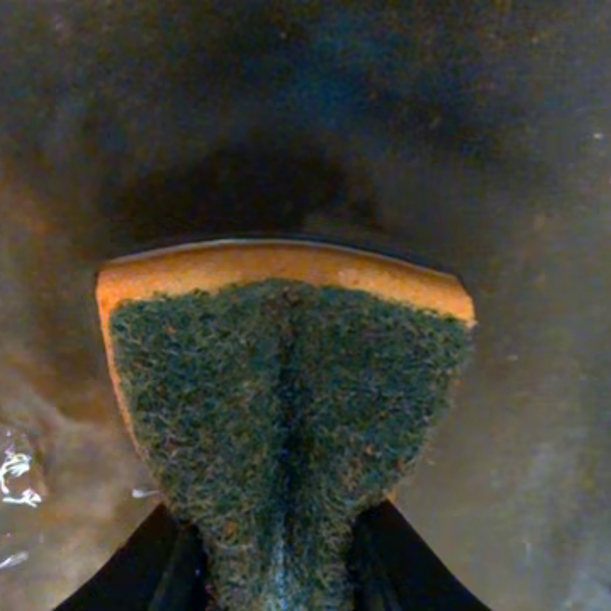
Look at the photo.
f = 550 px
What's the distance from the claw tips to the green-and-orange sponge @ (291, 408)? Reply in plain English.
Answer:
Distance from the claw tips to the green-and-orange sponge @ (291, 408) is estimated at 25 millimetres.
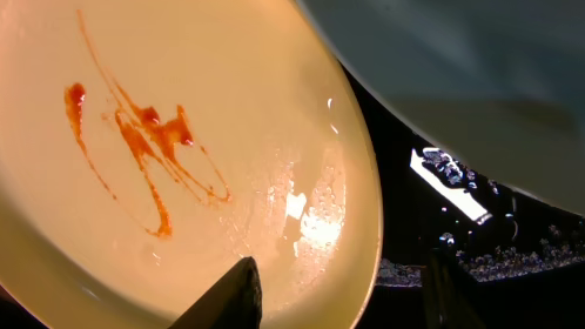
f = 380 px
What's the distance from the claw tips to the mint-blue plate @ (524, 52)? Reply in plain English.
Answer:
Distance from the claw tips to the mint-blue plate @ (524, 52) is estimated at 74 millimetres.
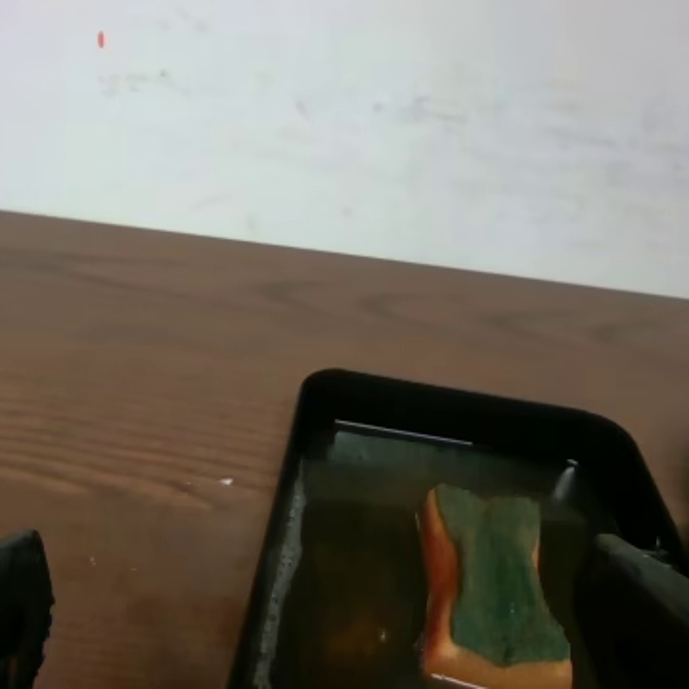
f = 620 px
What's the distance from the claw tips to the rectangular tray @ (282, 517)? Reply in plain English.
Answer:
Distance from the claw tips to the rectangular tray @ (282, 517) is estimated at 222 millimetres.
